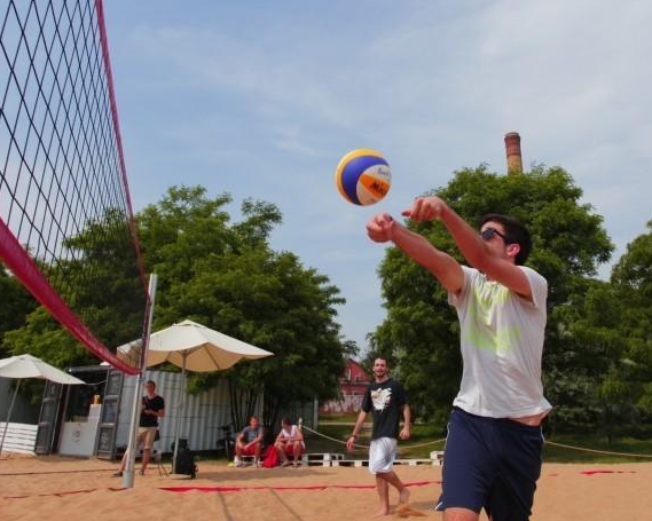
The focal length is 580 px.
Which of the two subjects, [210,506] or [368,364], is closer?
[210,506]

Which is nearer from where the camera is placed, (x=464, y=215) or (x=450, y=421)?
(x=450, y=421)

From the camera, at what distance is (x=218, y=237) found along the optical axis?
19.2 metres

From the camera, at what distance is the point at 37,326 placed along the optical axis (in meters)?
19.4

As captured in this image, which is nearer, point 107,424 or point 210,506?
point 210,506

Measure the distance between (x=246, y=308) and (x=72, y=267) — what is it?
399 inches

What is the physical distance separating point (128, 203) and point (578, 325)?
11729mm

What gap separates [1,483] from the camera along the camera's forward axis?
7750 mm

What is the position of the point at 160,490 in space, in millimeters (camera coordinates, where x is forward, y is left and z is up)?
(6390, 1807, -2504)

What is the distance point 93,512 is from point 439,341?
12.1 metres

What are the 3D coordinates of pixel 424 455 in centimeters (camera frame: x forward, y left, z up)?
(1639, -269, -533)

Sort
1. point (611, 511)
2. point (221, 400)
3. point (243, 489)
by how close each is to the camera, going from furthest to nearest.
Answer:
point (221, 400), point (243, 489), point (611, 511)

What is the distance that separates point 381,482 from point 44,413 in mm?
10404

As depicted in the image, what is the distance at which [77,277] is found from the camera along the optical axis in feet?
18.3

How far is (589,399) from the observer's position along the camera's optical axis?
951 inches

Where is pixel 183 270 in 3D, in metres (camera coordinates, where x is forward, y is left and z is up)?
(17.76, 4.42, -0.31)

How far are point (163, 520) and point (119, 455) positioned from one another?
7679 mm

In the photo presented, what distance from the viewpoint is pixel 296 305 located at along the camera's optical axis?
16.6 meters

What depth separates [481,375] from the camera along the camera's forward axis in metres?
2.27

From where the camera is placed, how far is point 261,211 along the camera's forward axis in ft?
72.9

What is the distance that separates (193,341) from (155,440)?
2.01 meters

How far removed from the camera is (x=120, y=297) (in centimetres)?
678

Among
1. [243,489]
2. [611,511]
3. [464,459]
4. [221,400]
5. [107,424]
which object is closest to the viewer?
[464,459]
